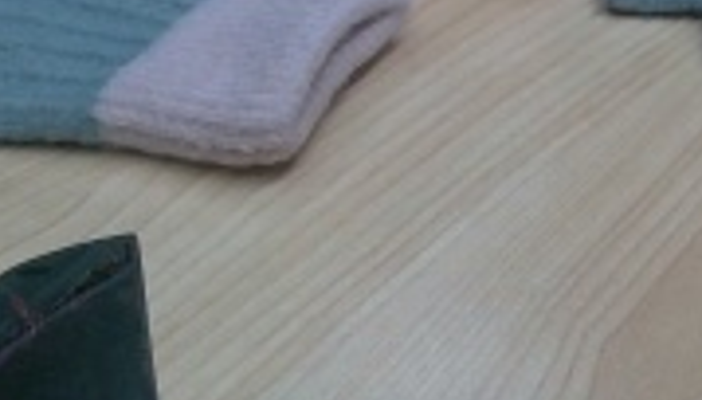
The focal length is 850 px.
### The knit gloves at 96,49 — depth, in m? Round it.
0.24 m

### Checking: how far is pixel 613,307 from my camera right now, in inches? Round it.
6 in

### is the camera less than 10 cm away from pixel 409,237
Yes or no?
no

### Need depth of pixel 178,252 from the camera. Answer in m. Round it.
0.19 m

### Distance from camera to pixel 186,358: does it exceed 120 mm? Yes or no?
yes

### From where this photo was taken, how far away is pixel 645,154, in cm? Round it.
20 cm

